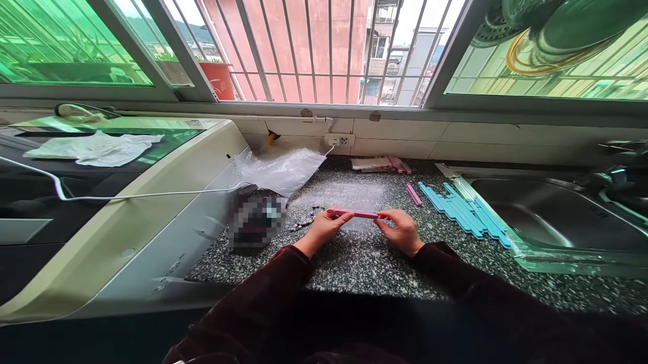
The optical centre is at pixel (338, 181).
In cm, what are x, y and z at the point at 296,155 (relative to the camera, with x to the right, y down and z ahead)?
(-14.4, -11.9, 54.4)

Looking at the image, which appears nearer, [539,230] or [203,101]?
[203,101]

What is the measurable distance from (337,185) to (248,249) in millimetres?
323

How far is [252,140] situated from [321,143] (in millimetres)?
275

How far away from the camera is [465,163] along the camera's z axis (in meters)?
0.676

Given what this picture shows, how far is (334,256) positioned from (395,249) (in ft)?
0.449

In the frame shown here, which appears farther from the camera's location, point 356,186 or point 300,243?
point 356,186

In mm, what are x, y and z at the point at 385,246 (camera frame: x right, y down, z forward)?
(104, 194, 359)

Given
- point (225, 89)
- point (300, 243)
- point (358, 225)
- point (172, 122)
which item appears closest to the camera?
point (300, 243)

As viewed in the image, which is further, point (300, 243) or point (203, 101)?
point (203, 101)

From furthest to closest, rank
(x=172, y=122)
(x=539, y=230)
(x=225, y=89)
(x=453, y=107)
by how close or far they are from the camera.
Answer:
(x=225, y=89)
(x=539, y=230)
(x=453, y=107)
(x=172, y=122)

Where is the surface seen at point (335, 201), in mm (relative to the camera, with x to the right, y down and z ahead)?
(-10, 76, 474)

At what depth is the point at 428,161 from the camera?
2.235ft

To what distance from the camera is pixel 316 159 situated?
0.546 meters

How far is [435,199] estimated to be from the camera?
1.564 feet

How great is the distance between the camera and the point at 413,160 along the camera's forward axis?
0.682 metres

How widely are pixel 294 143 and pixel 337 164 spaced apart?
211 mm

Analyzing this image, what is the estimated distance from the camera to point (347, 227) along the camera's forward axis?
0.400 m

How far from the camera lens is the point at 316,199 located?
0.484 m

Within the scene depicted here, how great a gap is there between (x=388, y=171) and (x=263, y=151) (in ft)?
1.648

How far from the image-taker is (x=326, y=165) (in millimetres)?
636

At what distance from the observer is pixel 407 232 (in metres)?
0.314

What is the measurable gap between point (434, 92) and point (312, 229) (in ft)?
2.154
